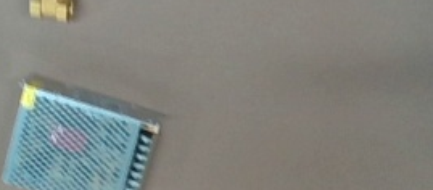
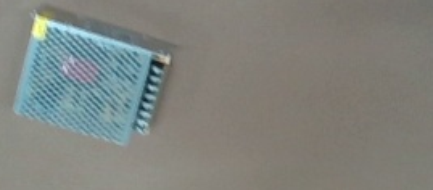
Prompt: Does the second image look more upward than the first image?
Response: no

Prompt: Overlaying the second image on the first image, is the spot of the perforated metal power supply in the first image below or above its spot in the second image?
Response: below

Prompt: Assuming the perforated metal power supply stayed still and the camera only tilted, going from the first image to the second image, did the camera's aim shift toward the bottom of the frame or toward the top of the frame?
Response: toward the bottom of the frame

